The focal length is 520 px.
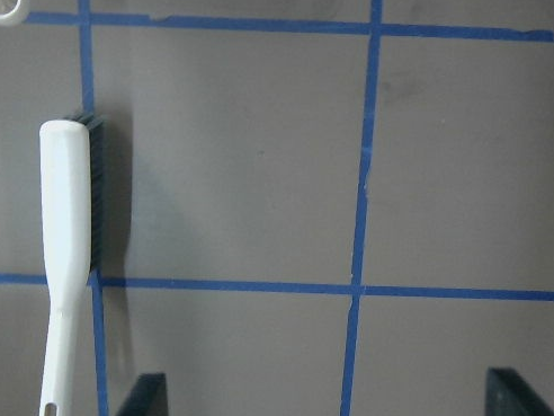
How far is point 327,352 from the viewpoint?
494 millimetres

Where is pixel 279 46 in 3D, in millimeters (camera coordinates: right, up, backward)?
(2, 126, -404)

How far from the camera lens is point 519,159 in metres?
0.43

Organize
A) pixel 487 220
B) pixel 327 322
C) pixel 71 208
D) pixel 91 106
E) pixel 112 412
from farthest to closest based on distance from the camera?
pixel 112 412 → pixel 327 322 → pixel 487 220 → pixel 91 106 → pixel 71 208

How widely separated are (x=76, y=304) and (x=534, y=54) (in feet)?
1.34

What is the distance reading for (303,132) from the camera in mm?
426

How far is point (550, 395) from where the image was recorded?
50.7 cm

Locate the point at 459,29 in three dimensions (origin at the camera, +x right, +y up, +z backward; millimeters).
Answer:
(143, 139, -398)

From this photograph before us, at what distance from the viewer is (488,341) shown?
0.49 metres

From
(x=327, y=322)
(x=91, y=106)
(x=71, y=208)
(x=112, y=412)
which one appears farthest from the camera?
(x=112, y=412)

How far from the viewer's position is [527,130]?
0.42 m

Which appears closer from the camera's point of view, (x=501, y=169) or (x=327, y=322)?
(x=501, y=169)

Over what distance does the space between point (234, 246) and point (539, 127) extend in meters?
0.28

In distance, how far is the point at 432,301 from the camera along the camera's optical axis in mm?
475

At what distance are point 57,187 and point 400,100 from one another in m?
0.27

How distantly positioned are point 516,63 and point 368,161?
5.48 inches

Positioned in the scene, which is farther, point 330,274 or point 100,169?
point 330,274

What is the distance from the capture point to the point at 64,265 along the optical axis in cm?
39.6

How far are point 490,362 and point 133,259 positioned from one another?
34.6 cm

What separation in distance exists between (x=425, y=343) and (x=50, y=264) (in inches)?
13.16

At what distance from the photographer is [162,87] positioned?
41.5 centimetres

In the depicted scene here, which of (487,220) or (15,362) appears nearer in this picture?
(487,220)

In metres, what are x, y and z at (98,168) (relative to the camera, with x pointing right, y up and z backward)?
(-0.149, 0.033, -0.437)
